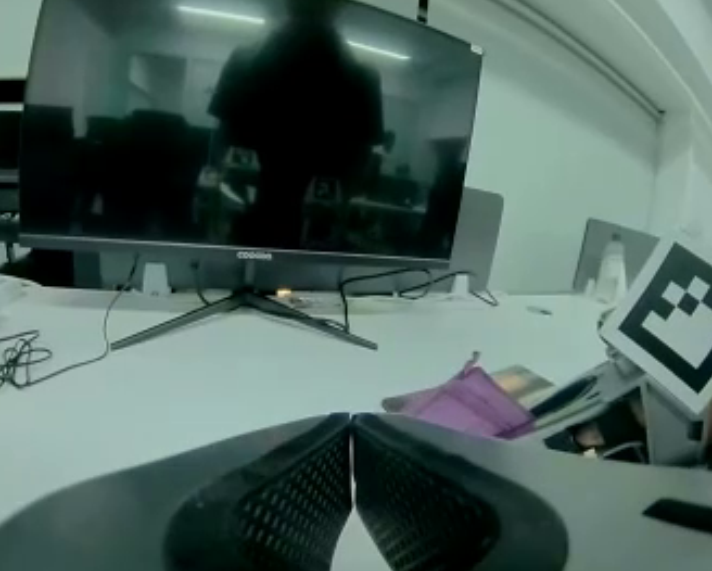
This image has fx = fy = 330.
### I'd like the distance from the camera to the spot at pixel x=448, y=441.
90 mm.

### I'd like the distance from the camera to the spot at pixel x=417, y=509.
79 mm.

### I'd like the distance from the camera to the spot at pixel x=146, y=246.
354 mm.

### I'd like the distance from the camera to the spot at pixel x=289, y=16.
317 mm.

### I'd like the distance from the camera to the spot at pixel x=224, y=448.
84 mm.

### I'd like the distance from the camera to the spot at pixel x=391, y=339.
479 mm.

